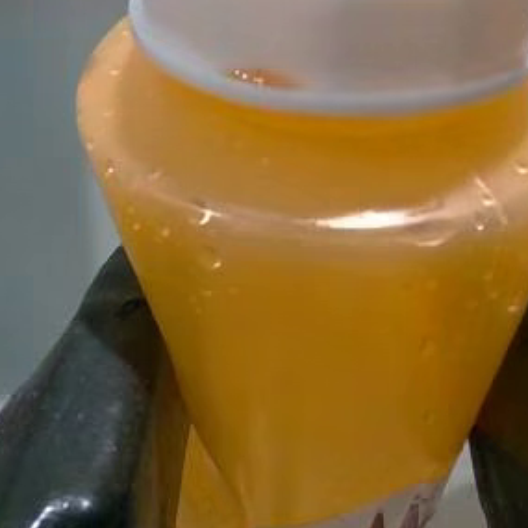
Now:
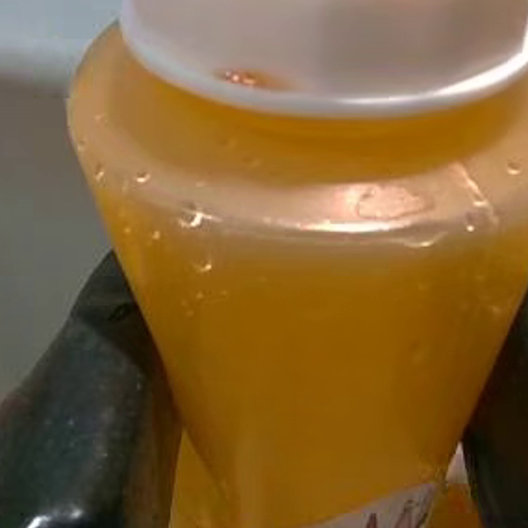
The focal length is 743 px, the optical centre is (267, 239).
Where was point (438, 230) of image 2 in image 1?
moved
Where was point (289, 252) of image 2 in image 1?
moved
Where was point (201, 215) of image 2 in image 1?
moved
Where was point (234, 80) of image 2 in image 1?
moved
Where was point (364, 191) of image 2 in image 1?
moved
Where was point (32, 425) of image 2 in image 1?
on the gripper
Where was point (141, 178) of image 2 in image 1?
moved
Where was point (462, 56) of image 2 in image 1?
on the gripper
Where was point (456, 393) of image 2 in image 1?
on the gripper
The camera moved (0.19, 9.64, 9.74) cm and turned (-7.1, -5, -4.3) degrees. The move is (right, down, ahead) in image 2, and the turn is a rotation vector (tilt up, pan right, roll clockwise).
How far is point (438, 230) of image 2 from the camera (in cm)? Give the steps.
Same point in image 1: it moved, so can't triangulate
Depth by eye ≈ 5.6 cm
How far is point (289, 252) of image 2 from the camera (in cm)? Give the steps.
Same point in image 1: it moved, so can't triangulate
Depth by eye ≈ 5.5 cm
